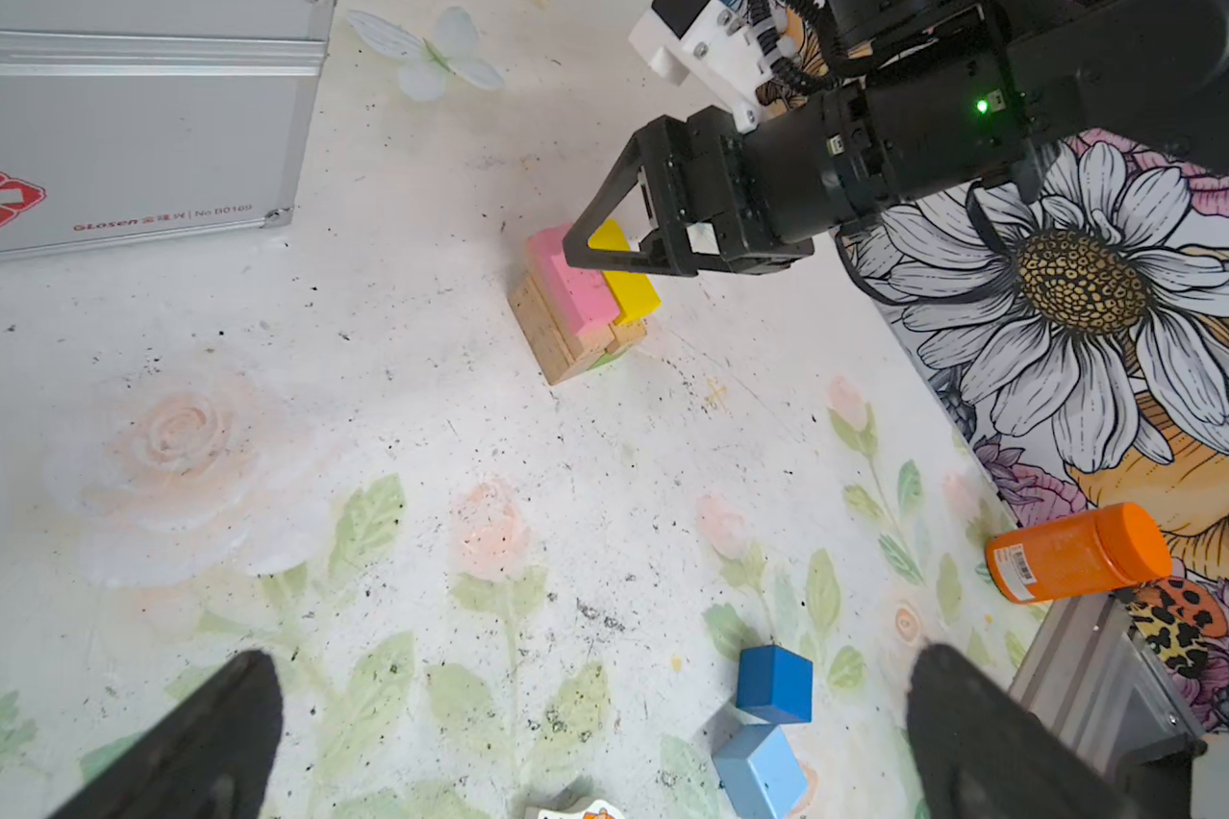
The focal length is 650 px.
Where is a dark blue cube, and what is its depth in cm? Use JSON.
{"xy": [772, 671], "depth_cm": 36.1}
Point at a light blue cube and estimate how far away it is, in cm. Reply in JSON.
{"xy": [766, 783], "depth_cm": 32.8}
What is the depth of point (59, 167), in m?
0.26
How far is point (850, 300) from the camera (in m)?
0.61
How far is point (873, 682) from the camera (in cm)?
42.8
